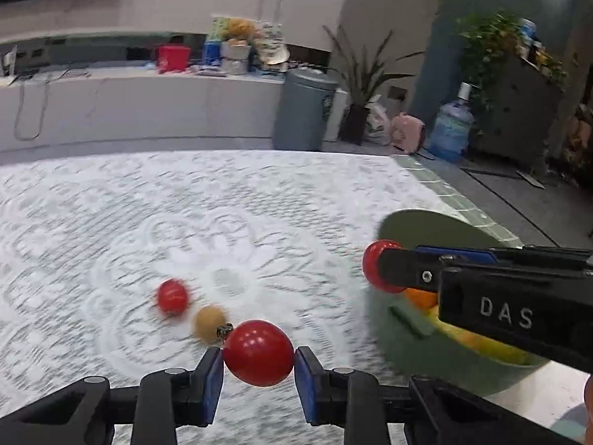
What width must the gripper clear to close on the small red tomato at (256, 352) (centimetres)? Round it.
3
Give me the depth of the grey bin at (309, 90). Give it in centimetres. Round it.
151
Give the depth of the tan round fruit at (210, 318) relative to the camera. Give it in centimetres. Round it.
27
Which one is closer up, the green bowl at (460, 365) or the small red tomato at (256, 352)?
small red tomato
